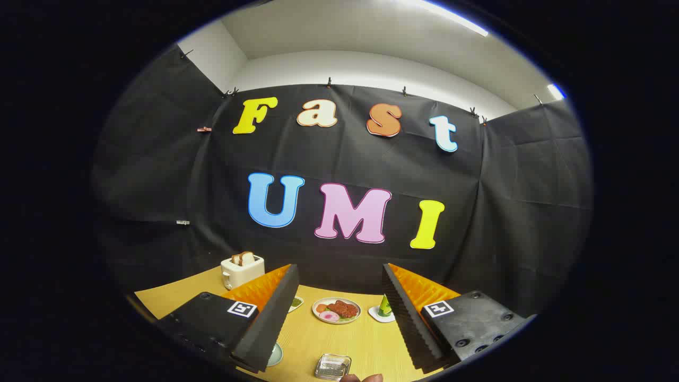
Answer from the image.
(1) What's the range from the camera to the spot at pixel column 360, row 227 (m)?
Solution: 0.840m
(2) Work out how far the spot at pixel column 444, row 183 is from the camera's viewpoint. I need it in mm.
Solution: 820mm
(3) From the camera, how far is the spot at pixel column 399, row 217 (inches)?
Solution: 32.7in
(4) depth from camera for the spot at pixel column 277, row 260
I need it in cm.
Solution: 85.7cm
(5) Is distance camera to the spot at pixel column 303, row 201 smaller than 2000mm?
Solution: yep
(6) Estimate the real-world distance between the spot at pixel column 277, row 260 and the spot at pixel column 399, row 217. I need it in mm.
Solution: 702mm
